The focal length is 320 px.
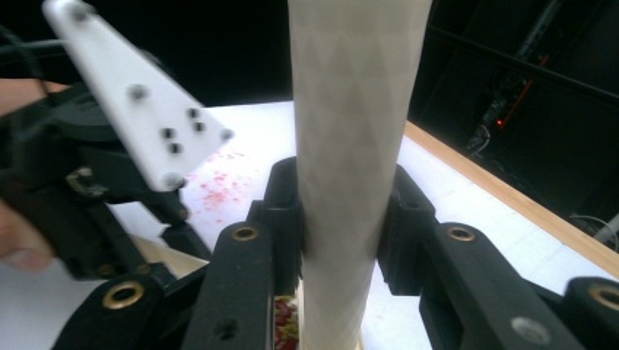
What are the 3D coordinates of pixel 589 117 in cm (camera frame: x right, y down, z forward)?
(121.2, -24.8, 136.3)

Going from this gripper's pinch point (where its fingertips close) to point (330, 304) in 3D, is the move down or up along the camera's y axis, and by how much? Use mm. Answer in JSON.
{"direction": "down", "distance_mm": 32}

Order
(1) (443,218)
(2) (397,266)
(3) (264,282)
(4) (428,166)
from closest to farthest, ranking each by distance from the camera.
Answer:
(3) (264,282) → (2) (397,266) → (1) (443,218) → (4) (428,166)

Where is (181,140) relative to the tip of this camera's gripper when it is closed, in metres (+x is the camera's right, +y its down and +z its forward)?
(-0.064, -0.021, 0.026)

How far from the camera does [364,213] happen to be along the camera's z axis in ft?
0.251

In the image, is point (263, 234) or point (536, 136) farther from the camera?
point (536, 136)

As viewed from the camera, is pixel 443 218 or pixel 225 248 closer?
pixel 225 248

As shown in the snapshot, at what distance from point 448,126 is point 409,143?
1.100 m

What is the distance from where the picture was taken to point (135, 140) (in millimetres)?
117

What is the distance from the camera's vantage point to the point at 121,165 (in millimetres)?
135

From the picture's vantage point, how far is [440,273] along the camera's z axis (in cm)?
6.6

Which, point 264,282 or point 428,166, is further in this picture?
point 428,166

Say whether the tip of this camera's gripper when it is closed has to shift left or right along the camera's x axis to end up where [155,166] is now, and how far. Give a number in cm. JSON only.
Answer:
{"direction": "left", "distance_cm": 6.9}

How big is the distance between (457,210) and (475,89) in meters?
1.198

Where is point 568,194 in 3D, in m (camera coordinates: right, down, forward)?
(1.196, 0.092, 1.450)

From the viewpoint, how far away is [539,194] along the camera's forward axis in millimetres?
1573

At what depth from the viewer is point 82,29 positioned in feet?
0.328

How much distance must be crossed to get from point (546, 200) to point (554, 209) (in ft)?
0.173

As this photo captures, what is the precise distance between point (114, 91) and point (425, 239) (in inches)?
4.36

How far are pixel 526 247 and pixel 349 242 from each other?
351 millimetres

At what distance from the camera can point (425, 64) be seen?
1323 mm

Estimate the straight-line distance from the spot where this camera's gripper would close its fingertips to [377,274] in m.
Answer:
0.179

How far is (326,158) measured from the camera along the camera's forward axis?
2.70 inches

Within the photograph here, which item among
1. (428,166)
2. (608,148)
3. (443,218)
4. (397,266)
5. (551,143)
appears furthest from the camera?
(551,143)

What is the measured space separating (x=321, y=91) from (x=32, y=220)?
0.152m

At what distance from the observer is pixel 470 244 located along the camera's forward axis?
67mm

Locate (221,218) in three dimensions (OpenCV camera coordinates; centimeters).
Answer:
(-7.8, 3.9, 28.2)
